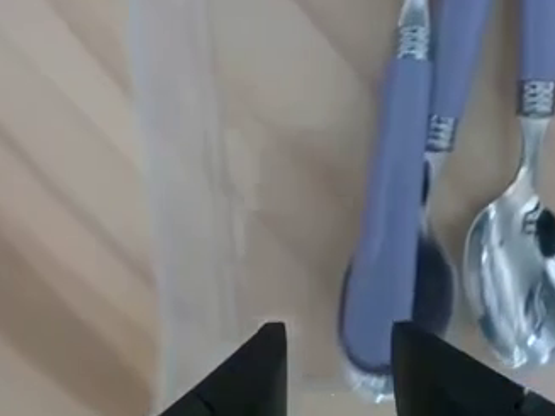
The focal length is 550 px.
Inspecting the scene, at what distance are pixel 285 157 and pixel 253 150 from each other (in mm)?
11

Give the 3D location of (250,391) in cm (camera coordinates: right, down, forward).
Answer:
(-0.4, 2.5, 7.2)

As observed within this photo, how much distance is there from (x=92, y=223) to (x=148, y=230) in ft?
0.06

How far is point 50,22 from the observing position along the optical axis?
7.04 inches

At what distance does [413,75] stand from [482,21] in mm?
28

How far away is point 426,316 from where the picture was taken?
0.17 m

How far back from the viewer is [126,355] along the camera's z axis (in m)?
0.18

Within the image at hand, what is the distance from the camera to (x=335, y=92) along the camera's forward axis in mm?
177

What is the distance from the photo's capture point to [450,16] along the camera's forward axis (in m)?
0.17

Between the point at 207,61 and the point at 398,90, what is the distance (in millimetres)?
60

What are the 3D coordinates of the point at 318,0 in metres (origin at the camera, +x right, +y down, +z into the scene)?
(0.013, -0.064, 0.176)

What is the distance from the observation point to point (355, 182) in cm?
17.7

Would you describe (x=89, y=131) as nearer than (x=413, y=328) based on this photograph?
No

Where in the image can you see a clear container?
(180, 160)

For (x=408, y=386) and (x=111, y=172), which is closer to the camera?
(x=408, y=386)

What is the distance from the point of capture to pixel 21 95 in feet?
0.59

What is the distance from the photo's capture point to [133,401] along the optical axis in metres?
0.18
